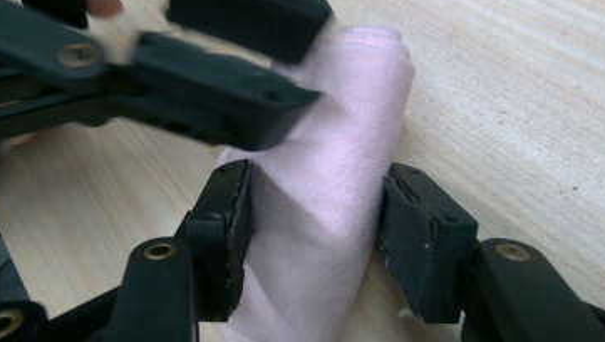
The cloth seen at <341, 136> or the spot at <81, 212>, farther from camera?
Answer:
spot at <81, 212>
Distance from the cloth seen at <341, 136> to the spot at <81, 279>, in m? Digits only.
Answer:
0.124
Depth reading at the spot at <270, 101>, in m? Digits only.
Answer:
0.078
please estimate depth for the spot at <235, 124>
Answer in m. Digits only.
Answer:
0.082
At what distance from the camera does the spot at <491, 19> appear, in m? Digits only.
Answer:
0.120
